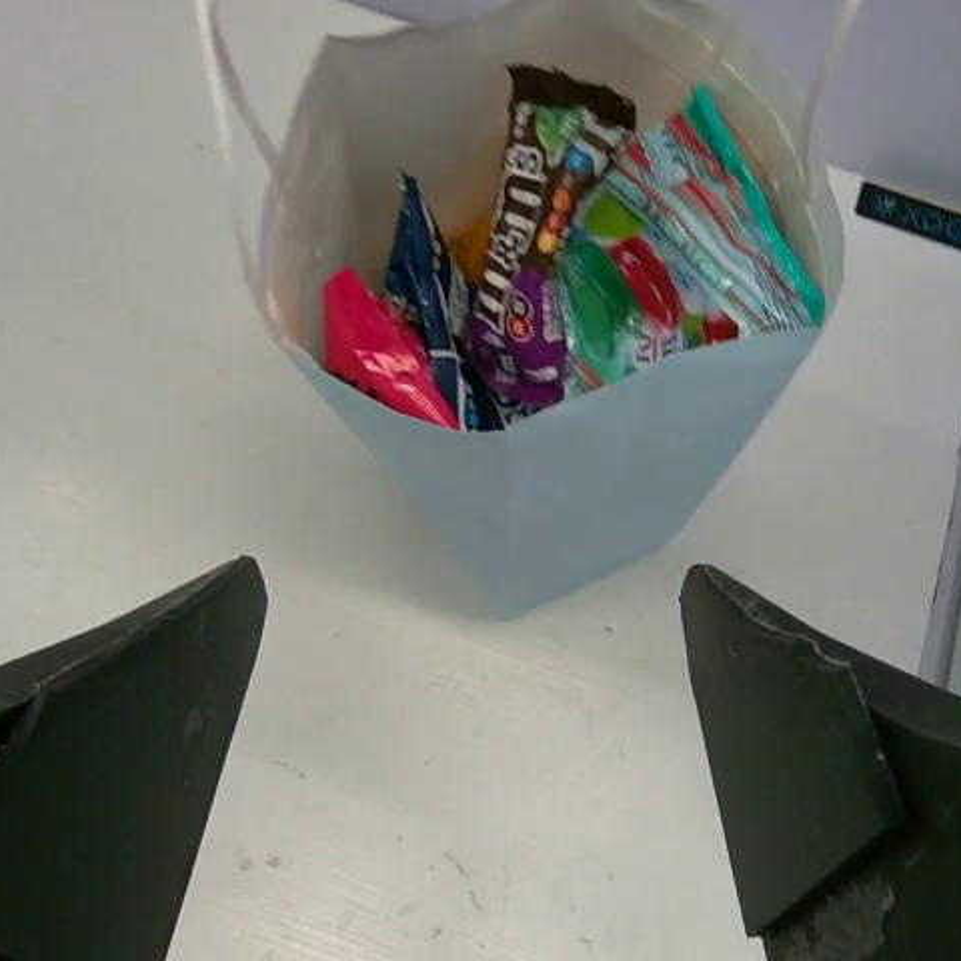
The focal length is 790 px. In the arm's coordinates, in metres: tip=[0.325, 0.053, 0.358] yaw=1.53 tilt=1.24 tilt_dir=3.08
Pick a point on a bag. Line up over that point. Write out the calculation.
Bag: pixel (547, 501)
Going straight down, the gripper lands at: (472, 713)
Error right in the picture ≈ 0.027 m
Error up in the picture ≈ 0.065 m
Picture right, in the arm's axes = (cos(yaw), sin(yaw)) = (cos(1.53), sin(1.53)) = (0.041, 0.999)
Picture up, in the arm's axes = (-sin(yaw), cos(yaw)) = (-0.999, 0.041)
Move = error right · picture right + error up · picture up = 0.027 · (0.041, 0.999) + 0.065 · (-0.999, 0.041) = (-0.064, 0.030) m
New position = tip + move = (0.325, 0.053) + (-0.064, 0.030) = (0.261, 0.083) m
Length of the move = √((-0.064)² + 0.030²) = 0.071 m
Lined up before moving (within 0.02 m)? 0.071 ≥ 0.02, so no
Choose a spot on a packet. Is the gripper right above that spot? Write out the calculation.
Packet: pixel (569, 125)
Going straight down, the gripper lands at: (472, 713)
Error right in the picture ≈ 0.031 m
Error up in the picture ≈ 0.184 m
Picture right, in the arm's axes = (cos(yaw), sin(yaw)) = (cos(1.53), sin(1.53)) = (0.041, 0.999)
Picture up, in the arm's axes = (-sin(yaw), cos(yaw)) = (-0.999, 0.041)
Move = error right · picture right + error up · picture up = 0.031 · (0.041, 0.999) + 0.184 · (-0.999, 0.041) = (-0.183, 0.039) m
New position = tip + move = (0.325, 0.053) + (-0.183, 0.039) = (0.142, 0.092) m
Length of the move = √((-0.183)² + 0.039²) = 0.187 m
Lined up (within 0.02 m)? 0.187 ≥ 0.02, so no
